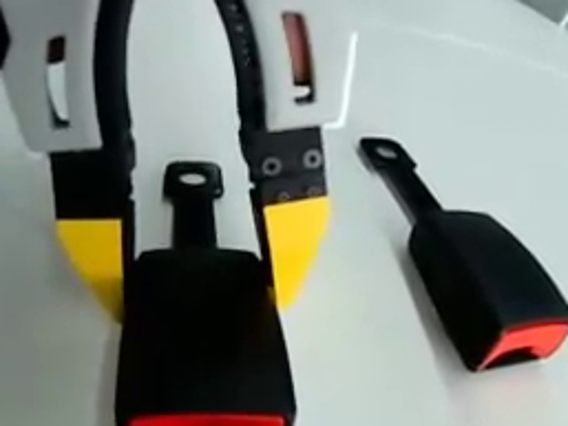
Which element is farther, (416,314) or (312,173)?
(416,314)

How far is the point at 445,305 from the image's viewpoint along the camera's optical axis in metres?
0.180

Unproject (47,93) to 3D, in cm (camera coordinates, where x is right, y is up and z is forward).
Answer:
(-6.4, 3.8, 12.0)

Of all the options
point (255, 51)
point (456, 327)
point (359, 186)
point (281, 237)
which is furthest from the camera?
point (359, 186)

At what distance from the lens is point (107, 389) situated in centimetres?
14.1

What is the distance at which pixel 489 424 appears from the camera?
15.3 cm

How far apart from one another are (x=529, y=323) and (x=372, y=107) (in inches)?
8.25

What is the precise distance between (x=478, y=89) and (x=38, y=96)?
0.403 m

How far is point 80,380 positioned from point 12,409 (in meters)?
0.027

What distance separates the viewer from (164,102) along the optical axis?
296 mm

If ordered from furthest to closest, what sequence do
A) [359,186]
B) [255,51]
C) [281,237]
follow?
[359,186]
[281,237]
[255,51]

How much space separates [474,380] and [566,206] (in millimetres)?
191

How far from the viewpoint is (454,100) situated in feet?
1.236

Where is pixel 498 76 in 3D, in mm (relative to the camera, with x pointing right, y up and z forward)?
(241, 167, 475)

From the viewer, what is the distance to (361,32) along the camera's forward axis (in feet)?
1.582

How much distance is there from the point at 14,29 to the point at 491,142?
0.318 metres

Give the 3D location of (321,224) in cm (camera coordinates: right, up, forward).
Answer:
(1.2, -0.3, 15.3)

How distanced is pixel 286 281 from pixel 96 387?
7.5 cm

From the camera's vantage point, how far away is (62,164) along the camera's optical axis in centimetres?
12.9

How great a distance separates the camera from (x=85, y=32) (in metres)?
0.114

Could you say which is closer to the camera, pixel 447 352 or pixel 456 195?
pixel 447 352

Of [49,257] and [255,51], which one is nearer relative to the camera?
[255,51]

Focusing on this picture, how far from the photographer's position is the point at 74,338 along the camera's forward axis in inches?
6.05
